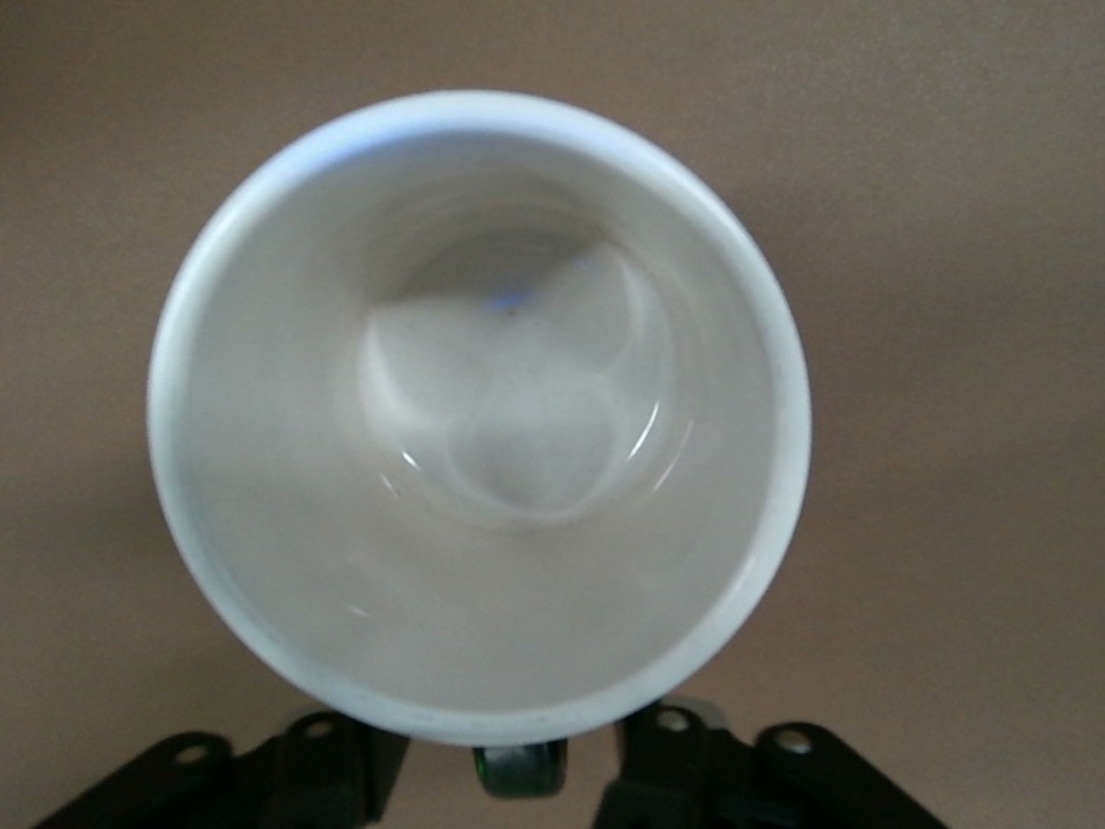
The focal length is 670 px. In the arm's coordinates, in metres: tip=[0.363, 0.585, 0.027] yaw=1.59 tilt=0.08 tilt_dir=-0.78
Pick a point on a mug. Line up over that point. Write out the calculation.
Mug: at (486, 415)
Where the gripper would land: (512, 660)
Gap right in the image ~ -0.008 m
Gap up in the image ~ 0.058 m
Image right, in the arm's axes = (cos(yaw), sin(yaw)) = (cos(1.59), sin(1.59)) = (-0.019, 1.000)
Image up, in the arm's axes = (-sin(yaw), cos(yaw)) = (-1.000, -0.019)
Move = gap right * image right + gap up * image up = -0.008 * (-0.019, 1.000) + 0.058 * (-1.000, -0.019) = (-0.058, -0.009) m
New position = tip + move = (0.363, 0.585) + (-0.058, -0.009) = (0.305, 0.576) m
Distance to move = sqrt((-0.058)**2 + (-0.009)**2) = 0.059 m
Already lined up (within 0.02 m)? 0.059 >= 0.02, so no
